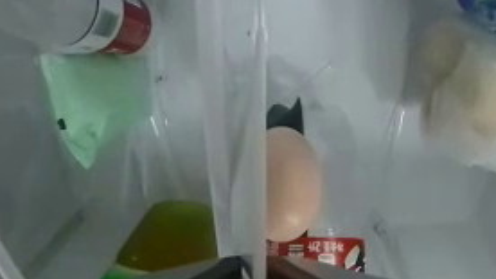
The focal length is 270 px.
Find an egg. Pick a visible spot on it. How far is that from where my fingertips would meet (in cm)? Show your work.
Where the fingertips would meet: pixel (275, 251), depth ≈ 11.0 cm
Egg: pixel (292, 162), depth ≈ 13.6 cm
Forward = object depth - fingertip depth = 13.6 - 11.0 = 2.6 cm
Right of the fingertips ≈ 1.0 cm
Down from the fingertips ≈ -3.5 cm
Total distance = sqrt(forward^2 + right^2 + down^2) = sqrt(2.6^2 + 1.0^2 + (-3.5)^2) = 4.5 cm
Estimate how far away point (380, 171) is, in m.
0.40
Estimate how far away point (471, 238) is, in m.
0.38
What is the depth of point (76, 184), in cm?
39.8
